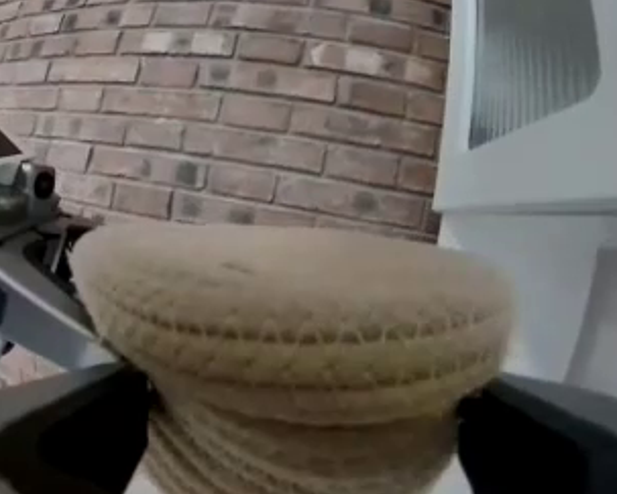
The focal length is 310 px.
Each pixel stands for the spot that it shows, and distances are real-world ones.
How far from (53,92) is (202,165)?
38.8 centimetres

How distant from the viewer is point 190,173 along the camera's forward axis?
48.5cm

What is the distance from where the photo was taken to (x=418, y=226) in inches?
18.90

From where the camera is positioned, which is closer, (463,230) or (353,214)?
(463,230)

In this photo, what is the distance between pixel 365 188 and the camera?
18.78 inches

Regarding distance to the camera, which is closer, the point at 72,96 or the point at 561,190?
the point at 561,190

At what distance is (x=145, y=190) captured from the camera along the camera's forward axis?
491 millimetres

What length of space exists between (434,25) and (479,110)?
1.018ft

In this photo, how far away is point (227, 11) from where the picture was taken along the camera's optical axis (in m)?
0.446

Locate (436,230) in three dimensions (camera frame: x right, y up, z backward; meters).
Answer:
(0.209, 0.025, -0.479)

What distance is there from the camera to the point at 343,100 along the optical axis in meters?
0.460

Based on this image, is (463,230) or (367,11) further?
(367,11)

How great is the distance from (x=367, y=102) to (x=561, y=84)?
34.8 cm

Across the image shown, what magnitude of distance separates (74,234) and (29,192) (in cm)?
4.3

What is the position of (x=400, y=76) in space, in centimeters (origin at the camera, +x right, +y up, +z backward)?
(15.3, 28.2, -45.1)

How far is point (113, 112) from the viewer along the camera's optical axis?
47.8 cm

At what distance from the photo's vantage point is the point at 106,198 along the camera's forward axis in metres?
0.496
